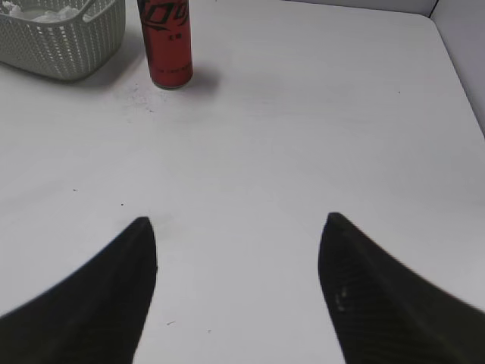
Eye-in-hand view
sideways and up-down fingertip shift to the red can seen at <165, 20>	2.8 inches to the left, 2.0 inches up
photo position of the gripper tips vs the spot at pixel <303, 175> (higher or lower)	lower
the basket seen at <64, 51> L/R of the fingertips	left
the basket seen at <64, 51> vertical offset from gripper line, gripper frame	0.8 inches up
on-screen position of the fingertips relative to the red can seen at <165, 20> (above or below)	below
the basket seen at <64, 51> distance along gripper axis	13.0 inches
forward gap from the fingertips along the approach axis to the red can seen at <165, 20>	12.6 inches
